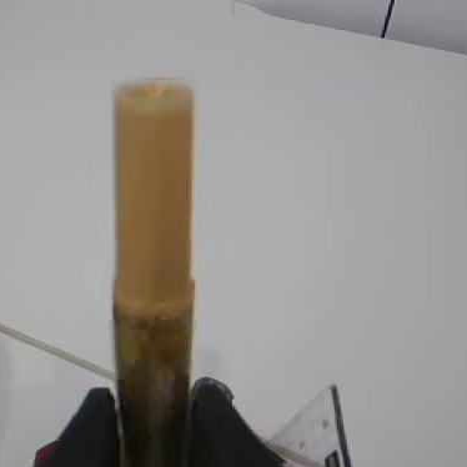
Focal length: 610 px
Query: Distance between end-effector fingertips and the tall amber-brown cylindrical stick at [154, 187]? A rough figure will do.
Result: 5 cm.
